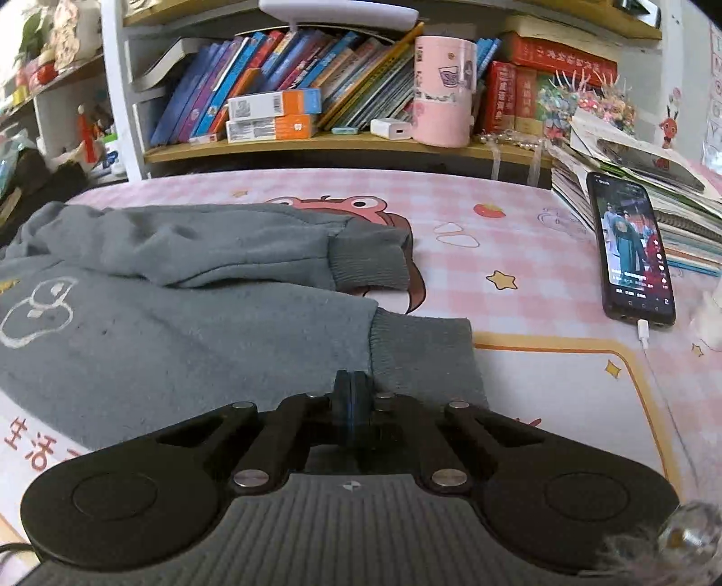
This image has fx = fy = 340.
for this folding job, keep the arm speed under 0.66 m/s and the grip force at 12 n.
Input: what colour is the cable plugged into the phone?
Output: white
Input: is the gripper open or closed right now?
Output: looks closed
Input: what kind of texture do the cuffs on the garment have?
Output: the cuffs have a ribbed knit texture.
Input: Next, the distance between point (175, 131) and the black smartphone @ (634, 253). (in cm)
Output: ~72.7 cm
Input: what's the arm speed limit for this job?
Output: the arm speed should stay under 0.66 m/s.
